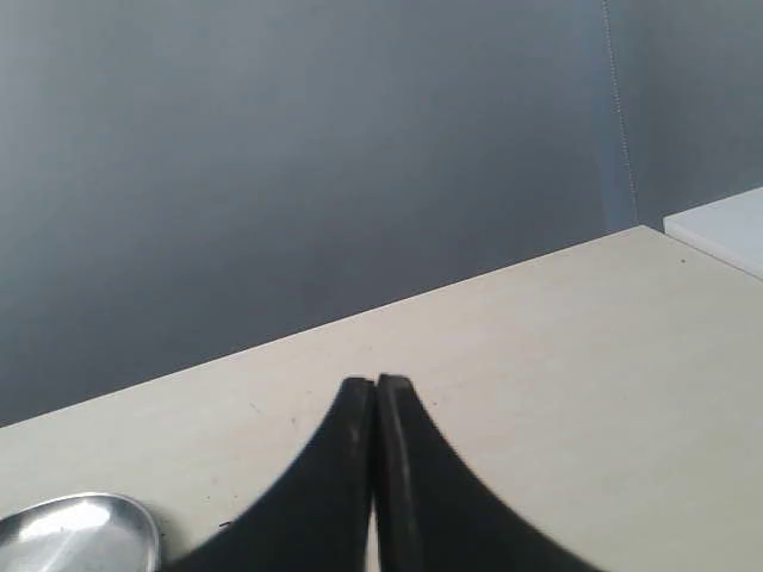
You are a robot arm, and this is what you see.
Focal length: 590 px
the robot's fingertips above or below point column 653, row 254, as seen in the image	below
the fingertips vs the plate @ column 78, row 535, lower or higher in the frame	higher
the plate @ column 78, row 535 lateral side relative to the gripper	left
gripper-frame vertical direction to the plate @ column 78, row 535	down
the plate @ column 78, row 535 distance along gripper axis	244 millimeters
